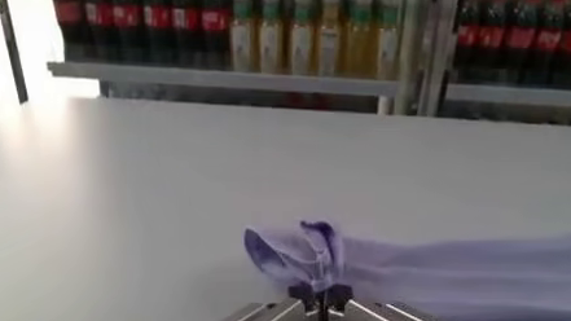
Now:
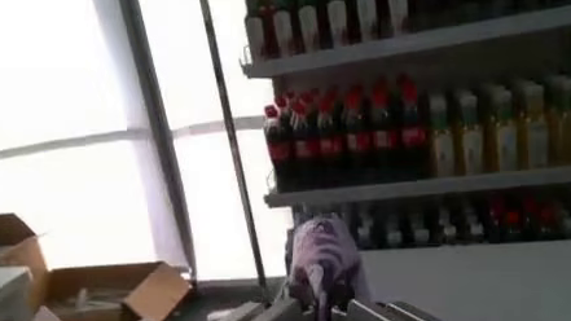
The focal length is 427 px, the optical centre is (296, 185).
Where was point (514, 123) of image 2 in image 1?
[311, 28]
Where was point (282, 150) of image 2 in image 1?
[71, 11]
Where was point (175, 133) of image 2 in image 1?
out of view
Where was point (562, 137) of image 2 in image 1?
[351, 50]
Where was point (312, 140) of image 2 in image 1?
[105, 6]
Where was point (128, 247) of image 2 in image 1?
out of view
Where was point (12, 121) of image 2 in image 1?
out of view
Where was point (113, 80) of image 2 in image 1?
out of view
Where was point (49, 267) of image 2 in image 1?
out of view
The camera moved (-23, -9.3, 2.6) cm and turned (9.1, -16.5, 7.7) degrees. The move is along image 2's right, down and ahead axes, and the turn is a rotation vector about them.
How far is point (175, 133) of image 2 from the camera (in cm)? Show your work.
In image 1: out of view, so can't triangulate
Depth by eye ≈ 193.7 cm
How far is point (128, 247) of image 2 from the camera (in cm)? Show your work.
In image 1: out of view, so can't triangulate
Depth by eye ≈ 220.9 cm
